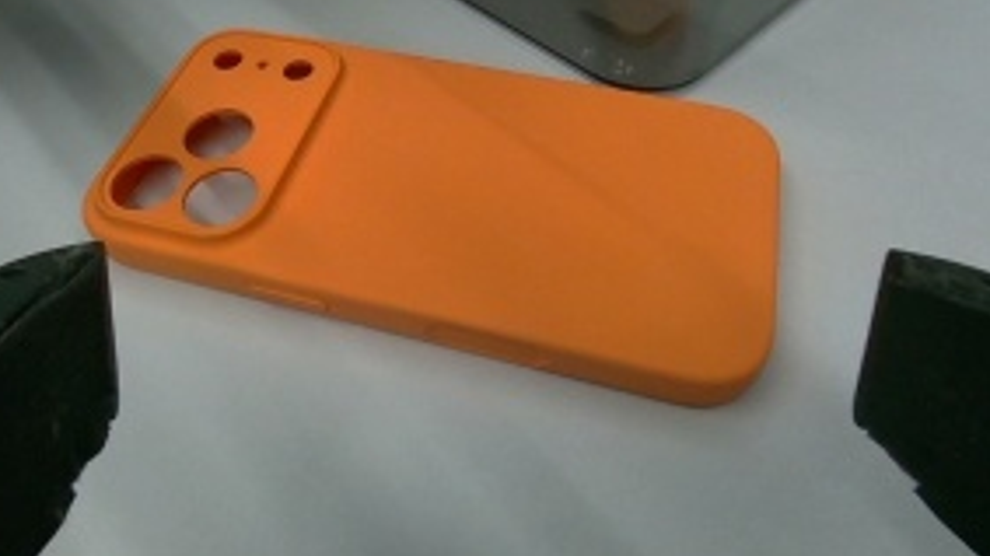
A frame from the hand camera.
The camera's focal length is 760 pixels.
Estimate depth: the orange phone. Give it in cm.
16.3
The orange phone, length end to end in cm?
14.7
